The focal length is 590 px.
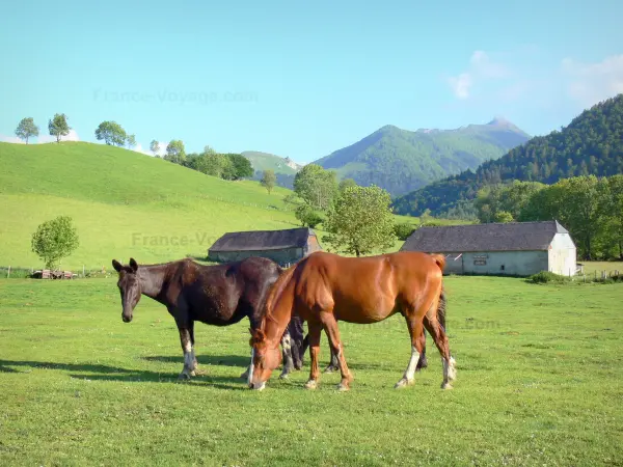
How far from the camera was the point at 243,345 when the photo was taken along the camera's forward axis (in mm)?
19281

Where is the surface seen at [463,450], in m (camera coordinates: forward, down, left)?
(7.34, 2.71, -1.90)

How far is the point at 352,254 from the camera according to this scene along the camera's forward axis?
76.9 metres

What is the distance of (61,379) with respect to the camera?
40.9ft

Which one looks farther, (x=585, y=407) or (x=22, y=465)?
(x=585, y=407)

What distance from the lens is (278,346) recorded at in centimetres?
1118

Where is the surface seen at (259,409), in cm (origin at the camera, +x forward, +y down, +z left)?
(962, 288, 86)

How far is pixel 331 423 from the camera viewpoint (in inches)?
341

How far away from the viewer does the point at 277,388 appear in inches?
448

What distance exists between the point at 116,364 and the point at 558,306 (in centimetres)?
2724

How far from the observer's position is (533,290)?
46.4m

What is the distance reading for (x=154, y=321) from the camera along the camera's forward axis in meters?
28.4

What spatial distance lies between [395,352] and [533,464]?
10.4m

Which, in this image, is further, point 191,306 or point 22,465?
point 191,306

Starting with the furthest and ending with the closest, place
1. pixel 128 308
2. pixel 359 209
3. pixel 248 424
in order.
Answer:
pixel 359 209 → pixel 128 308 → pixel 248 424

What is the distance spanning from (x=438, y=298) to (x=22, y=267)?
177ft

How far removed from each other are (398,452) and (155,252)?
69.4m

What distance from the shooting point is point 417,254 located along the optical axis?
12156mm

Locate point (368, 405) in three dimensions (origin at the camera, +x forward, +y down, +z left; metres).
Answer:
(9.80, 2.86, -0.94)

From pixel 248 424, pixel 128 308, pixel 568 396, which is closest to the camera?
pixel 248 424

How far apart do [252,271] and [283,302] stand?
6.79 ft

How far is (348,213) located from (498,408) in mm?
62698
